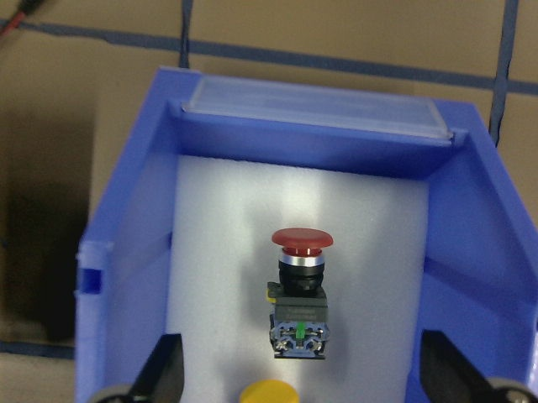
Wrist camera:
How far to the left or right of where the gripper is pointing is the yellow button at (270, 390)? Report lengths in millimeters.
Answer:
I'd say 12 millimeters left.
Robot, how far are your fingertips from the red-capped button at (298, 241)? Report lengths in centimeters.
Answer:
Around 8.3 centimeters, I'd say.
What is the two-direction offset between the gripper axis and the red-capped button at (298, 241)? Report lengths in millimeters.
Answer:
Go 4 millimeters right and 25 millimeters up.
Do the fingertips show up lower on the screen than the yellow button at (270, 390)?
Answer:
No.
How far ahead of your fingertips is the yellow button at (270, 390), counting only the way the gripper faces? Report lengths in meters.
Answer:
Estimated 0.093 meters.
